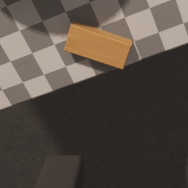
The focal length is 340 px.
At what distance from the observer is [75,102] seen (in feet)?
4.258

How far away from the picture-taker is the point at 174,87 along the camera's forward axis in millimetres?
1219

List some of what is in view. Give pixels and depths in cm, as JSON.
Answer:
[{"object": "block", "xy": [97, 44], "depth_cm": 36.7}]

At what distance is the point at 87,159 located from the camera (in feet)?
4.636

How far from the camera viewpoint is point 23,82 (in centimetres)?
42.0

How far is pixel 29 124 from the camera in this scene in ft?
4.490

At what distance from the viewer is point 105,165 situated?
141.6 centimetres

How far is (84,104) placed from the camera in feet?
4.254

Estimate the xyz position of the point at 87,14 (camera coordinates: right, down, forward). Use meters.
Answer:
(-0.006, -0.085, 0.372)

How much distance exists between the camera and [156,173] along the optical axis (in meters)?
1.404
